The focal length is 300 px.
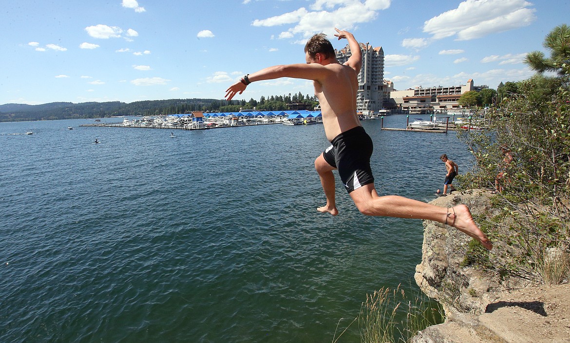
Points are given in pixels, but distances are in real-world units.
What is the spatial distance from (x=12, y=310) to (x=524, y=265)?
17.5 m

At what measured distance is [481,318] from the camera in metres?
4.32

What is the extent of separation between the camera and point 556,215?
5.22 meters

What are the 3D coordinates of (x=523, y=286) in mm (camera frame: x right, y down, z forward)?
(5021, 2426, 6348)

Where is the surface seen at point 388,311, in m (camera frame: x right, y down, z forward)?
(3.83, 5.21, 11.22)

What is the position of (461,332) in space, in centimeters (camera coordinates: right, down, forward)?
(240, 219, 412)

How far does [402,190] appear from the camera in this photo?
24109 mm

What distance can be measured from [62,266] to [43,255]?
2.14m

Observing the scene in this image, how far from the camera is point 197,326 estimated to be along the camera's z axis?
1099cm

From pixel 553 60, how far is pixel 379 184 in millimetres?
18314

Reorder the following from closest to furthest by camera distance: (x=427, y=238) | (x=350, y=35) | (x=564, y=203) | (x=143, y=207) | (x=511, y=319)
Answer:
(x=511, y=319) → (x=350, y=35) → (x=564, y=203) → (x=427, y=238) → (x=143, y=207)

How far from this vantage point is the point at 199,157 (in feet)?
153

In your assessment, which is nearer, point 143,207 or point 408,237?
point 408,237

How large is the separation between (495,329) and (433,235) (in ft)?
28.5

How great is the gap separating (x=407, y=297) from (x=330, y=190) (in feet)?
29.9

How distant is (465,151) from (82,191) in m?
46.7

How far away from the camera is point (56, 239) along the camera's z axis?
18.2 metres

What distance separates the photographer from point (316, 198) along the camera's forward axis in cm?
2361

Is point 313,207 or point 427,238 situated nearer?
point 427,238

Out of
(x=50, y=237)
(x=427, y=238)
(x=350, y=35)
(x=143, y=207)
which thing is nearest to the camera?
(x=350, y=35)

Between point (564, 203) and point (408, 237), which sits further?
point (408, 237)

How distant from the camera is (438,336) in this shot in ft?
13.7

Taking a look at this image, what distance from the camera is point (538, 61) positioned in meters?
10.4
